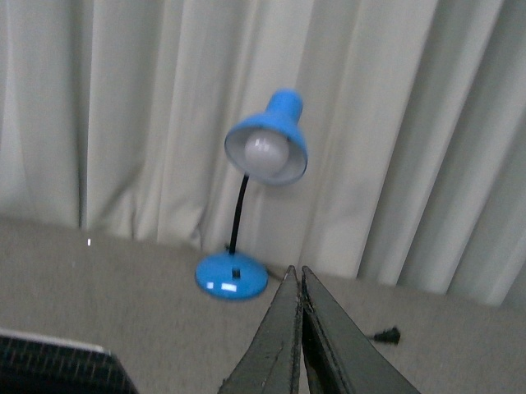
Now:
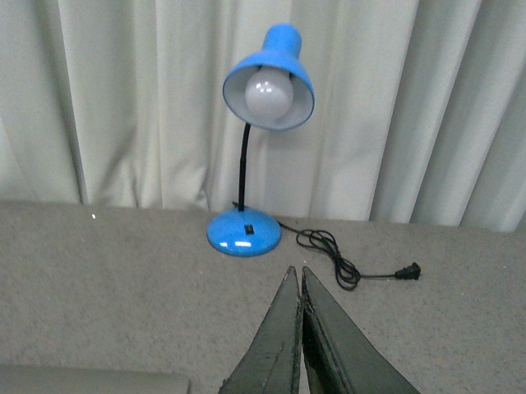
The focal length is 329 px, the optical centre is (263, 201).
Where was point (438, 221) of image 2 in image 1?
[425, 286]
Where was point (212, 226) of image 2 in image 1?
[201, 266]
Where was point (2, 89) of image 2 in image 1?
[27, 116]
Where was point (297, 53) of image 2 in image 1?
[296, 118]
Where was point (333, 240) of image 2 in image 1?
hidden
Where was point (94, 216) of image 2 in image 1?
[89, 242]
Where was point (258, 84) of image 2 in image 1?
[257, 142]
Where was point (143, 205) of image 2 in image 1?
[138, 237]
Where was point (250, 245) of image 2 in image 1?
[235, 289]
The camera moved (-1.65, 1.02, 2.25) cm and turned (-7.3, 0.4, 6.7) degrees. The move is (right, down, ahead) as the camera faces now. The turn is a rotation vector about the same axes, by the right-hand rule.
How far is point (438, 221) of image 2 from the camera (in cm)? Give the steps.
Match in image 1: (425, 286)
Lens distortion: small
With the camera's turn undone = (425, 286) rotated by (7.3, -0.4, -6.7) degrees = (425, 224)
Disparity in x = 425 - 438 = -13 px
Pixels from centre = 425 - 263 = 162 px
Depth = (focal length * move right - pixels from centre * move ahead) / disparity = (329 * (-1.65) - 162 * 2.25) / (-13) = (-542.85 - 364.5) / (-13) = -907.35 / (-13) = 69.8 cm
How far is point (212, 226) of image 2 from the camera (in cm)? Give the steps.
Match in image 1: (201, 266)
Lens distortion: small
With the camera's turn undone = (201, 266) rotated by (7.3, -0.4, -6.7) degrees = (205, 230)
Disparity in x = 205 - 212 = -7 px, too small to triangulate
Estimated depth ≈ 60.9 cm
